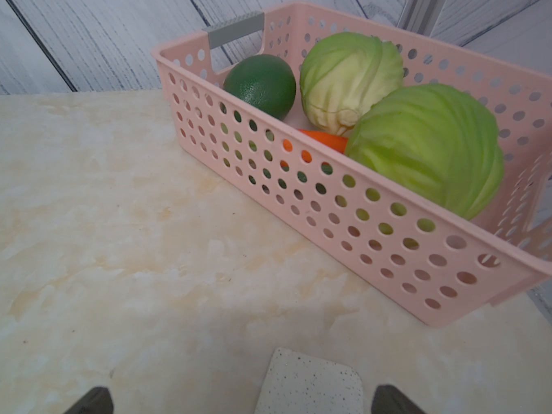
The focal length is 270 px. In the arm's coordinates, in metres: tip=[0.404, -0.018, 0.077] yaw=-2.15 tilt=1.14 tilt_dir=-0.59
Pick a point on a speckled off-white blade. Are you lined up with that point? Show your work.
Speckled off-white blade: at (308, 410)
Where the gripper would land if it went straight down: (239, 409)
Gap right in the image ≈ 0.037 m
Gap up in the image ≈ -0.001 m
Image right, in the arm's axes = (cos(yaw), sin(yaw)) = (cos(-2.15), sin(-2.15)) = (-0.547, -0.837)
Image up, in the arm's axes = (-sin(yaw), cos(yaw)) = (0.837, -0.547)
Move = gap right * image right + gap up * image up = 0.037 * (-0.547, -0.837) + (-0.001) * (0.837, -0.547) = (-0.021, -0.030) m
New position = tip + move = (0.404, -0.018) + (-0.021, -0.030) = (0.383, -0.048) m
Length of the move = sqrt((-0.021)^2 + (-0.030)^2) = 0.037 m
Lined up (within 0.02 m)? 0.037 >= 0.02, so no
